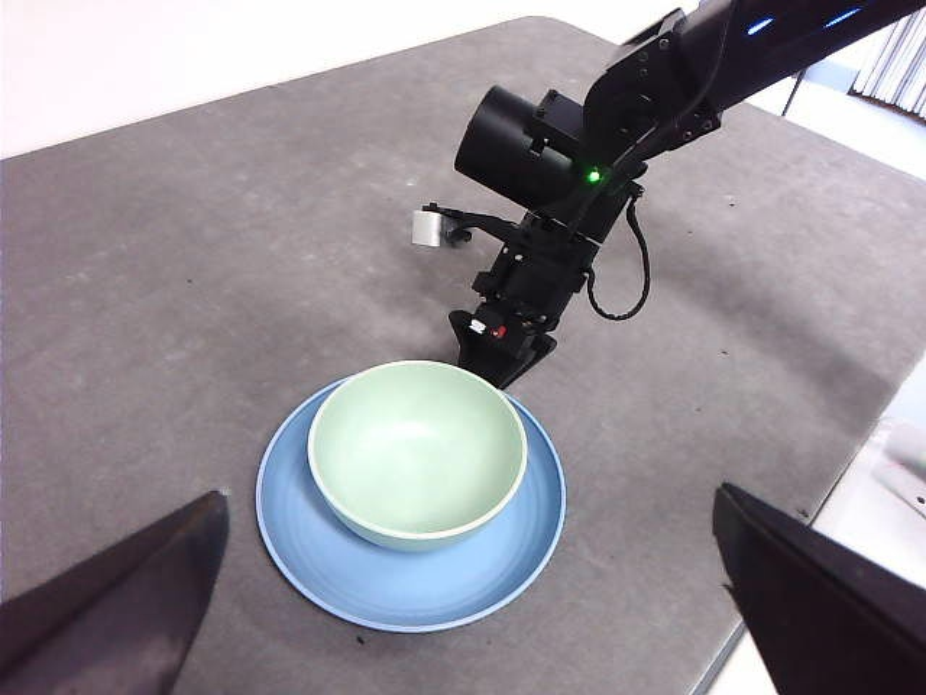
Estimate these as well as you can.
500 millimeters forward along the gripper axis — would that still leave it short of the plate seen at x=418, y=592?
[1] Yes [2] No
[2]

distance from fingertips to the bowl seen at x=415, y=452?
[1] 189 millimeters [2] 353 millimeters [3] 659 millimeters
[2]

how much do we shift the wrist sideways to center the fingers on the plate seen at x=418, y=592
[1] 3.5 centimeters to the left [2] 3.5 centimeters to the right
[1]

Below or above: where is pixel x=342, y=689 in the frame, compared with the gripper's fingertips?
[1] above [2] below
[2]

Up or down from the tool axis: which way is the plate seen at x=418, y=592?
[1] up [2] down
[2]

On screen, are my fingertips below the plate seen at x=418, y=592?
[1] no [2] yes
[1]

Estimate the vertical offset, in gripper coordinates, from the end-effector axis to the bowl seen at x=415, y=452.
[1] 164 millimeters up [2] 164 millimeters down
[2]

